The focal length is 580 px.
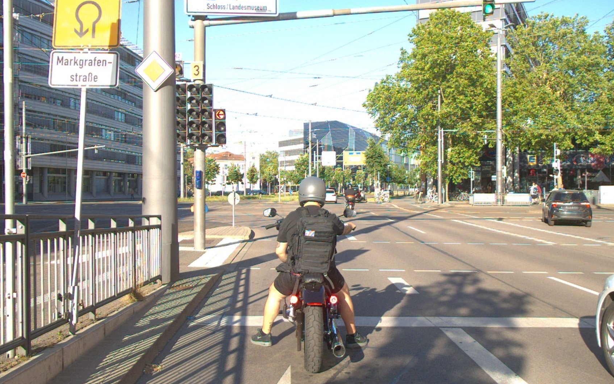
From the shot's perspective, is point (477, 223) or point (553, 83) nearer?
point (477, 223)

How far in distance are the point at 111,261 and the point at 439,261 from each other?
328 inches

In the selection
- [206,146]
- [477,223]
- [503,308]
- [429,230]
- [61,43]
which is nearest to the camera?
[61,43]

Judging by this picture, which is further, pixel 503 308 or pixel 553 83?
pixel 553 83

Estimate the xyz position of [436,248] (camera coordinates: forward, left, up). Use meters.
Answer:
(15.38, -3.39, -1.42)

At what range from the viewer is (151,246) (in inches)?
304

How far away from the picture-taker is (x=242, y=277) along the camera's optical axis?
9856 mm

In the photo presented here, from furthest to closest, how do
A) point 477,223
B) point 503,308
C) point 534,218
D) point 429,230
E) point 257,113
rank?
point 257,113, point 534,218, point 477,223, point 429,230, point 503,308

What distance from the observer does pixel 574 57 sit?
5959 cm

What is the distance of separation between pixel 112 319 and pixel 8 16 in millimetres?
2795

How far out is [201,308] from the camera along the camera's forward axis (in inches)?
293

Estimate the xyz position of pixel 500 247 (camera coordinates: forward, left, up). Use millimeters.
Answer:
(15754, -5228, -1432)

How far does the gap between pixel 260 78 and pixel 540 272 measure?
16.8 m

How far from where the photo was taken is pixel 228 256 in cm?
1270

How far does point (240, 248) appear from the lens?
567 inches

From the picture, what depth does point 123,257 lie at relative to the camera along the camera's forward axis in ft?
21.1

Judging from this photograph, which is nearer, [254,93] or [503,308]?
[503,308]

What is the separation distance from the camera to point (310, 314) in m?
4.67

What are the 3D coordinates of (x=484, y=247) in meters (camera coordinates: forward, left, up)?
(15.88, -4.82, -1.43)

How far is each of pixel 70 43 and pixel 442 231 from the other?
17332 millimetres

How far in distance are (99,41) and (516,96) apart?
62.9 m

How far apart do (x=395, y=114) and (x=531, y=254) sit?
2016 inches

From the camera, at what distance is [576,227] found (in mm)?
23860
